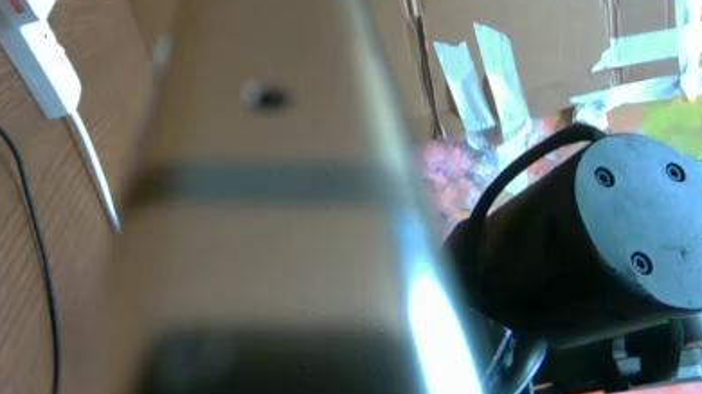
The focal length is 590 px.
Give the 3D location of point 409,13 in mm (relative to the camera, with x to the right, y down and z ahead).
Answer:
(94, -302, 964)

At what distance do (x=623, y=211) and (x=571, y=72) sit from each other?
3.088ft

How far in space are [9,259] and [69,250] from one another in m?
0.10

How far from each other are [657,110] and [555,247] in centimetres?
104.9

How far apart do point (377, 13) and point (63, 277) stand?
0.66 m

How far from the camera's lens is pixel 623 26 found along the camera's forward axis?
3.360 feet

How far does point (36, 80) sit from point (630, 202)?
49.3 cm

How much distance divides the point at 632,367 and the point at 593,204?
0.11 m

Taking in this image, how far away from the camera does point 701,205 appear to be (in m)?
0.20

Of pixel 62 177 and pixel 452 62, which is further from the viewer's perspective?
pixel 452 62

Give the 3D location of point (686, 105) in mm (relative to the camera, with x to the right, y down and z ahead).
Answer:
(588, -165, 1110)

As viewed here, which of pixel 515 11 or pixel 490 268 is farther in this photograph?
pixel 515 11

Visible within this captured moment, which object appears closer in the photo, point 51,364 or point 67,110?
point 51,364

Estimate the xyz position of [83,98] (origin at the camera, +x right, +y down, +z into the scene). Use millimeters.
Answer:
(-298, -110, 613)

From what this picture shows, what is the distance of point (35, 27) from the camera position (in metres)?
0.48

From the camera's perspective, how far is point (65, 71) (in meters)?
0.53

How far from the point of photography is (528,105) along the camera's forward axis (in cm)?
107.3

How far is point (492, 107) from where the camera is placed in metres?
1.06

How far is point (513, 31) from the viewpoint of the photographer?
1.00 meters

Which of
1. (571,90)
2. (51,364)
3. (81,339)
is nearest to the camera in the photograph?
(51,364)

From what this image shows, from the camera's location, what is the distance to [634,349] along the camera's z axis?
0.856 ft

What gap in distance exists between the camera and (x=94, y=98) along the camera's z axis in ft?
2.11

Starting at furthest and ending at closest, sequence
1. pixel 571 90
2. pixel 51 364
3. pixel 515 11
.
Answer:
1. pixel 571 90
2. pixel 515 11
3. pixel 51 364
